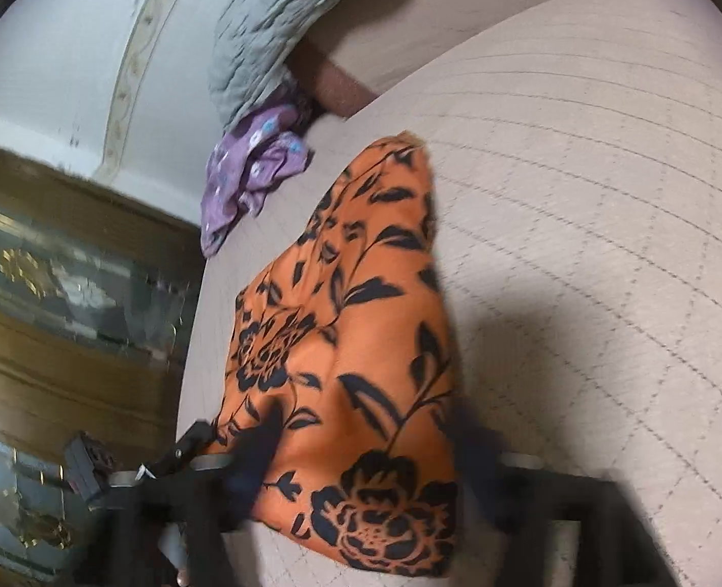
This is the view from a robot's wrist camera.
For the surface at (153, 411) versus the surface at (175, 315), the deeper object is the surface at (175, 315).
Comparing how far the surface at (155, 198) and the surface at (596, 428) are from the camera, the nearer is the surface at (596, 428).
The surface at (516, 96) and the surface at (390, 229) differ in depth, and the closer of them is the surface at (390, 229).
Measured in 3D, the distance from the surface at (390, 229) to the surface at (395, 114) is 0.255 meters.
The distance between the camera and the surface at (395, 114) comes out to 0.349 meters.
